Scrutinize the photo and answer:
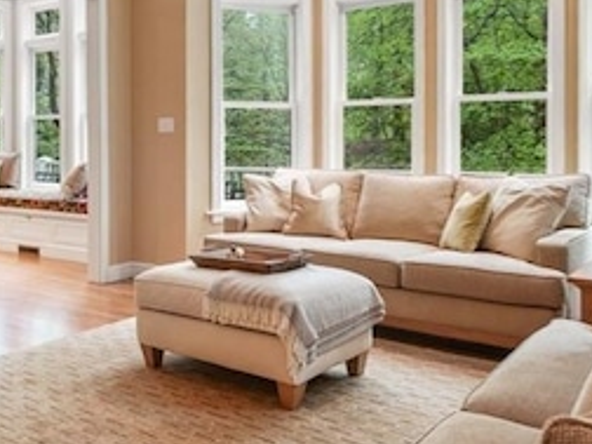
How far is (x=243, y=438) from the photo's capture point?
2.75 meters

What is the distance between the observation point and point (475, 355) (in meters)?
3.96

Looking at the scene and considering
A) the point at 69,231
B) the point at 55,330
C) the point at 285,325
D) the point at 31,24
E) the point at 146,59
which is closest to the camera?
the point at 285,325

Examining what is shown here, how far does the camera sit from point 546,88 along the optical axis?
4797mm

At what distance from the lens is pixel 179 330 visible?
10.7 feet

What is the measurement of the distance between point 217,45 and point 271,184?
1.27 meters

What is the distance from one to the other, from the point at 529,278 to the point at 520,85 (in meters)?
1.79

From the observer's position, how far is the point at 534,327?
3770 mm

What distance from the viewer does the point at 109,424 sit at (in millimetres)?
2837

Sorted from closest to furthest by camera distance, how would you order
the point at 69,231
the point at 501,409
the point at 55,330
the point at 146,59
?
the point at 501,409 < the point at 55,330 < the point at 146,59 < the point at 69,231

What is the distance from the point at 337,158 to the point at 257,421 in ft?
10.3

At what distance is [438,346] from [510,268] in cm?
64

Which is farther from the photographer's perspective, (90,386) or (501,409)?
(90,386)

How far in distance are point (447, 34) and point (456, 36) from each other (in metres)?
0.10

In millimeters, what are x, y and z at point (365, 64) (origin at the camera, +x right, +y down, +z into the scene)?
(551, -1299, 5531)

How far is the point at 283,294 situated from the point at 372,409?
2.09ft

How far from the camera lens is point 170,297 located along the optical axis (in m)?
3.24

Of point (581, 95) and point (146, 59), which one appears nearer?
point (581, 95)

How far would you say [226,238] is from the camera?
4800 millimetres

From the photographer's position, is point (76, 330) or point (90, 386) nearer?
point (90, 386)

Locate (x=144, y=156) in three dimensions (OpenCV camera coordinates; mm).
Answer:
(-1272, -563, 5612)

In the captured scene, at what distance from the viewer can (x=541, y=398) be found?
1.91 metres

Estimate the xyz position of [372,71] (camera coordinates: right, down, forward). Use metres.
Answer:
(0.60, -1.23, 5.50)
